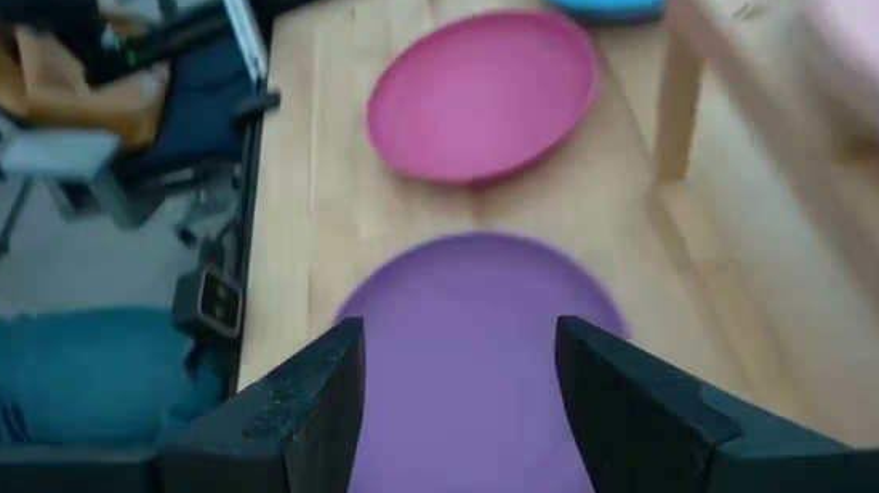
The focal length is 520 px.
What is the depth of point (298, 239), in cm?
44.3
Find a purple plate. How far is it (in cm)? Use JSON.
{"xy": [469, 466], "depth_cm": 30.0}
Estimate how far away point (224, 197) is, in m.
1.210
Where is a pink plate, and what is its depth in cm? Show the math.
Position in the image: (482, 96)
Endpoints: (369, 126), (596, 69)
Size in pixels = √((596 − 369)² + (126 − 69)²) = 234 px
Actual size ≈ 19.3 cm
Depth = focal length × actual size ÷ size in pixels = 520 × 19.3 ÷ 234 = 42.9 cm
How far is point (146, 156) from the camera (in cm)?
109.4
